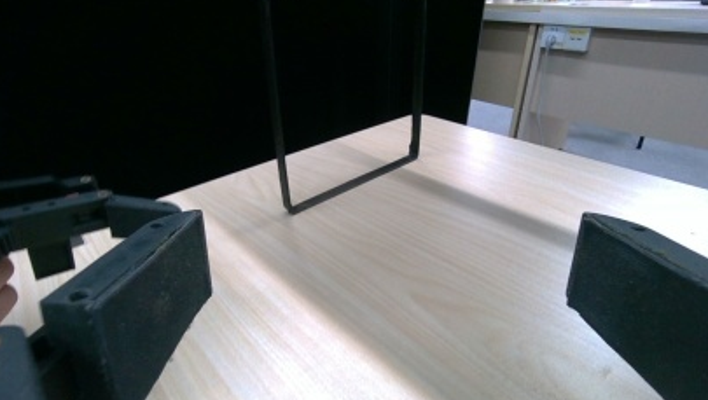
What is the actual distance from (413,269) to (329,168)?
20.5 cm

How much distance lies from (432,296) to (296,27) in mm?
924

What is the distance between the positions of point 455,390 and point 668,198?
1.143 ft

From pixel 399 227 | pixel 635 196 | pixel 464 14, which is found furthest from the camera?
pixel 464 14

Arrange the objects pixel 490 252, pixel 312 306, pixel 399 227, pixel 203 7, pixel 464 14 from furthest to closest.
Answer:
pixel 464 14, pixel 203 7, pixel 399 227, pixel 490 252, pixel 312 306

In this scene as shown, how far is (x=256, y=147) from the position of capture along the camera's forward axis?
3.578ft

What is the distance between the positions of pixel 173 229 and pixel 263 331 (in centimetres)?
19.4

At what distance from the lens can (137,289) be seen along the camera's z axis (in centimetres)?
6.4

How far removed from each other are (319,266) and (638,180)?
0.384 meters

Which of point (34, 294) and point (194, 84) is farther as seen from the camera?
point (194, 84)

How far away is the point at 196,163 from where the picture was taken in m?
1.026

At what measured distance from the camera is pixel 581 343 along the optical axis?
9.49 inches

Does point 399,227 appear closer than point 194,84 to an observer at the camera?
Yes

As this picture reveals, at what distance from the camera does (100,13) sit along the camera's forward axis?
0.773m

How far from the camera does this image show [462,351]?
237 mm

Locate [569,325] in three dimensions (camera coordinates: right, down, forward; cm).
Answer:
(14.3, 8.4, 25.3)

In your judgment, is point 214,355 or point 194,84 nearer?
point 214,355

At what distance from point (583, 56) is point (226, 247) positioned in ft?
5.217

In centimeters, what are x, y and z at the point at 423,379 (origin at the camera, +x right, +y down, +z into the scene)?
(4.0, 10.4, 22.0)

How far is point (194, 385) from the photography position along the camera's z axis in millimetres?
219

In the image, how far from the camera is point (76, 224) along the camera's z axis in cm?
19.5

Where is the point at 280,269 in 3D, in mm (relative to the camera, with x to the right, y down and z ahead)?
(-59, 56, 306)

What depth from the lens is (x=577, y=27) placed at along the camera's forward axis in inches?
55.22
